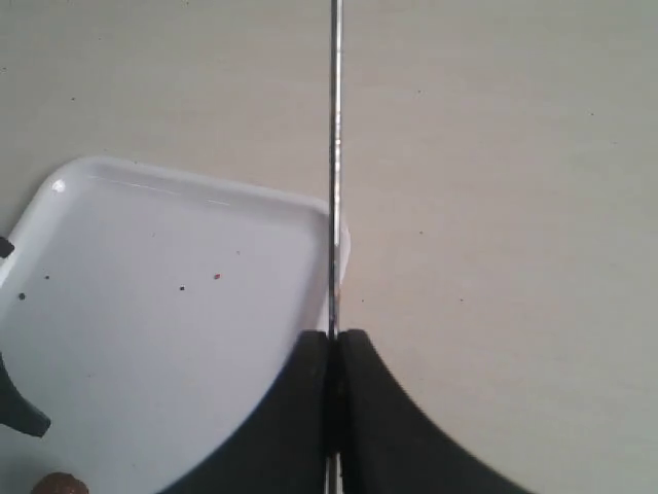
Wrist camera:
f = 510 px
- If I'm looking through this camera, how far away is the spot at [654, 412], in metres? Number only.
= 0.230
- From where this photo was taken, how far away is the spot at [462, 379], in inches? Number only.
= 9.6
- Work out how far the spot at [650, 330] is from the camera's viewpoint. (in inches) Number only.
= 9.7
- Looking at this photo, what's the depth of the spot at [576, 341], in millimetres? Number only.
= 248
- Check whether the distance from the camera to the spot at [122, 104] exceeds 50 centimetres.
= nope
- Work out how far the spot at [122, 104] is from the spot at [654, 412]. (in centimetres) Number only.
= 35.3
